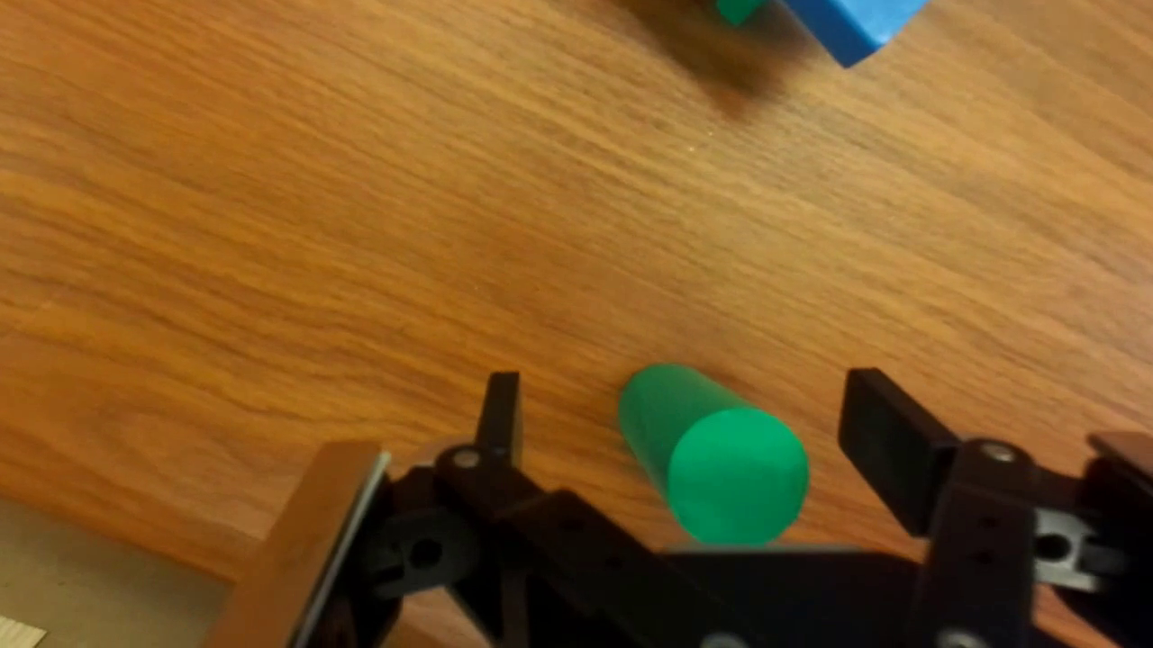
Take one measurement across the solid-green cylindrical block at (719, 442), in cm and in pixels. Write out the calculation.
Physical size: about 2.6 cm
Edges: (665, 497), (754, 408)
Apparent size = sqrt((754 - 665)^2 + (497 - 408)^2) = 126 px
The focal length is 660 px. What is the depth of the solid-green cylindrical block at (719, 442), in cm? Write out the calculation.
Distance = focal length * physical size / apparent size = 660 * 2.6 / 126 = 13.6 cm
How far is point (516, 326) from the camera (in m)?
0.197
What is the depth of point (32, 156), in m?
0.183
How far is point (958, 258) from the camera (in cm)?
20.5
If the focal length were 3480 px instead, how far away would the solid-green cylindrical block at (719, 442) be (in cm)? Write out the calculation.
Distance = focal length * physical size / apparent size = 3480 * 2.6 / 126 = 71.8 cm
